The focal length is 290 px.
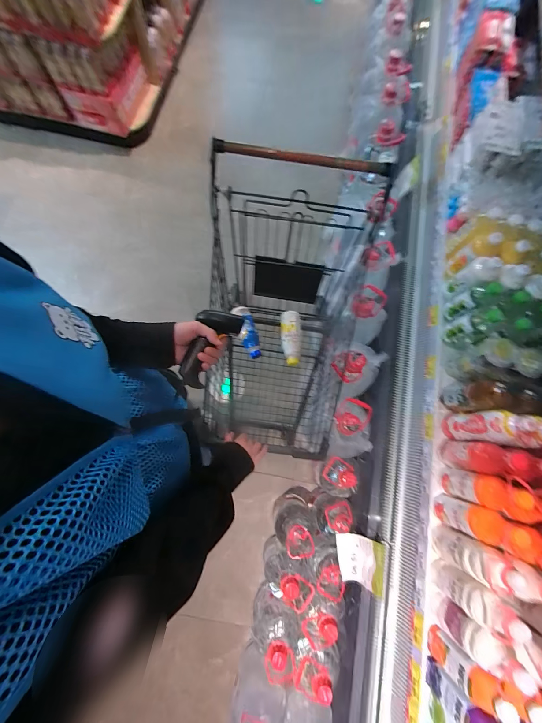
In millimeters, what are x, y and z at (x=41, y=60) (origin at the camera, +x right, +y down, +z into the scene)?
(-1192, -1563, 1525)

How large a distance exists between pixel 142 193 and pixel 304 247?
4.995 ft

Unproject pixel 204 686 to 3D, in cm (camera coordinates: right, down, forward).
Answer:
(-27.1, 132.9, 120.2)

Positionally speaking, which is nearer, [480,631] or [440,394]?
[480,631]

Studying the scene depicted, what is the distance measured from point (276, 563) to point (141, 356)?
103.0 cm

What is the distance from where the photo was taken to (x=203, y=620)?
1254 mm

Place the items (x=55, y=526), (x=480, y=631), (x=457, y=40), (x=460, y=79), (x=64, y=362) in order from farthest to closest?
(x=457, y=40) > (x=460, y=79) > (x=480, y=631) > (x=64, y=362) > (x=55, y=526)

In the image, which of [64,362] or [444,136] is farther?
[444,136]

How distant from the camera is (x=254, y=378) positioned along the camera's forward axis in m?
1.06

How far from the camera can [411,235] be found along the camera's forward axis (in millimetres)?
1433

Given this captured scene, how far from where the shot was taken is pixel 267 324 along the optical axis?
1.19 meters

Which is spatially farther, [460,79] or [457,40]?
[457,40]

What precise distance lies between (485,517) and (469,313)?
0.65m

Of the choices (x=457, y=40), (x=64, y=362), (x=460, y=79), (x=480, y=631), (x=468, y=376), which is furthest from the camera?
(x=457, y=40)

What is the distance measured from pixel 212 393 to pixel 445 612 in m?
0.95

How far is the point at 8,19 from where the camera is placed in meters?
1.40

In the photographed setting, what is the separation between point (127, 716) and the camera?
1345 mm

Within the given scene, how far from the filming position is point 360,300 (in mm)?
1140

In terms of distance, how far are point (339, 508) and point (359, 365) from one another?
0.54 meters

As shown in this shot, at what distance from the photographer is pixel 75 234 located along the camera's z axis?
1888 millimetres

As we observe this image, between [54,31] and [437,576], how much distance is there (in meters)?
2.74

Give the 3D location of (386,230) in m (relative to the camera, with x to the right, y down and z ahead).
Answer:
(0.594, -0.671, 1.509)

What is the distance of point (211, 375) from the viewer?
815mm
